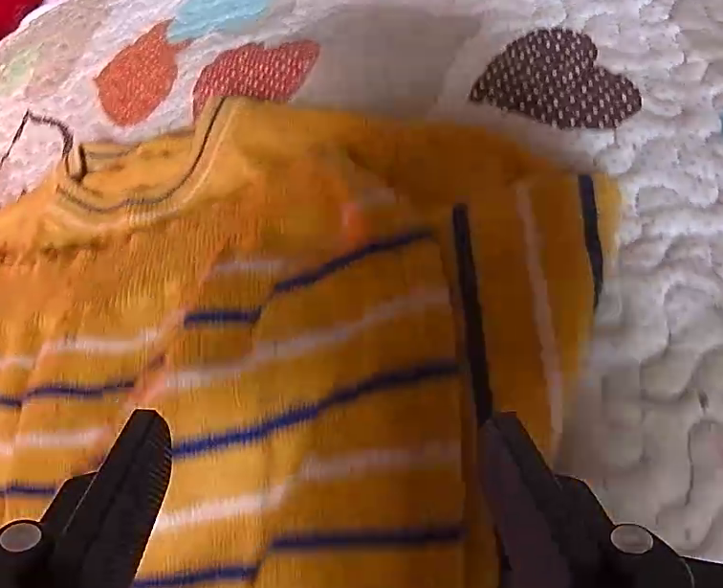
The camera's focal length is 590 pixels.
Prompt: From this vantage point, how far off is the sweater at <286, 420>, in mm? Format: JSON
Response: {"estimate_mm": 158}

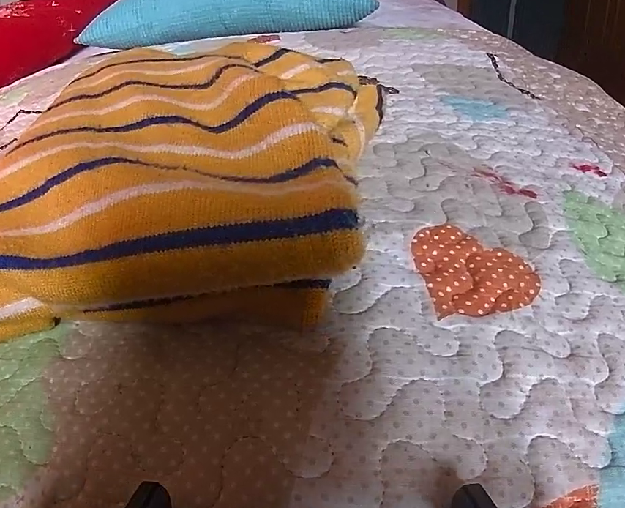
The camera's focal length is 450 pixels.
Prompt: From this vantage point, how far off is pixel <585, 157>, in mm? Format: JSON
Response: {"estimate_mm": 275}

